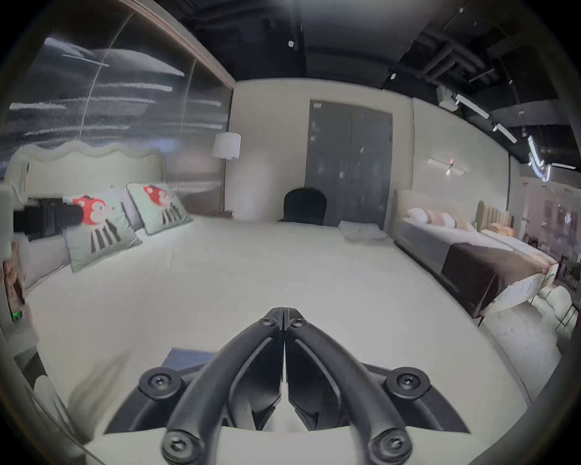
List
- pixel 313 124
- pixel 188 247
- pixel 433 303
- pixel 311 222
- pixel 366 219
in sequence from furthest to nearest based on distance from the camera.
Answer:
1. pixel 366 219
2. pixel 313 124
3. pixel 311 222
4. pixel 188 247
5. pixel 433 303

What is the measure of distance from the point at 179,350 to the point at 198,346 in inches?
1.63

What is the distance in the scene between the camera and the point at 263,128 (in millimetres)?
2559

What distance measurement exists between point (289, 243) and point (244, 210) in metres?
2.15

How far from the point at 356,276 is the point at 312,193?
147.3cm

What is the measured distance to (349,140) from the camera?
2.50m

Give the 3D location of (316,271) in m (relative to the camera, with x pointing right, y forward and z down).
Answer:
(0.093, 0.632, 0.143)

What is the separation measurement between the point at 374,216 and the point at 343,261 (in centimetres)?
239.8

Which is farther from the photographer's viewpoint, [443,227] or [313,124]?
[313,124]

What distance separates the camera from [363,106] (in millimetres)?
2312

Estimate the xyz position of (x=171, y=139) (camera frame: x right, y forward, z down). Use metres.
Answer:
(-1.264, 1.436, -0.996)

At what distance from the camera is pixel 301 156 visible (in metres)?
2.64

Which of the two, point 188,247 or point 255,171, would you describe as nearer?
point 188,247

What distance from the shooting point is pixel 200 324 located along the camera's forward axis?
1.084 ft

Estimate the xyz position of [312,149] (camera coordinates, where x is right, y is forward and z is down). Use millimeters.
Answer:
(357, 2596, -1308)

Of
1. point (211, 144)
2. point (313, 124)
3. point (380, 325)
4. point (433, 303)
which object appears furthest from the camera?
point (313, 124)

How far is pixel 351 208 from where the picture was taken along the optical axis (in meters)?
2.79

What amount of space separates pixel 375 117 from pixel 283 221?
2.41m

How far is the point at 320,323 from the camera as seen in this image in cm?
37.7

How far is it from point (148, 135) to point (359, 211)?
3.01 m

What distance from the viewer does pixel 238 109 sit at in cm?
250.0

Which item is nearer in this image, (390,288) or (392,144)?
(390,288)

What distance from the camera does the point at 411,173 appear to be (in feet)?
8.20
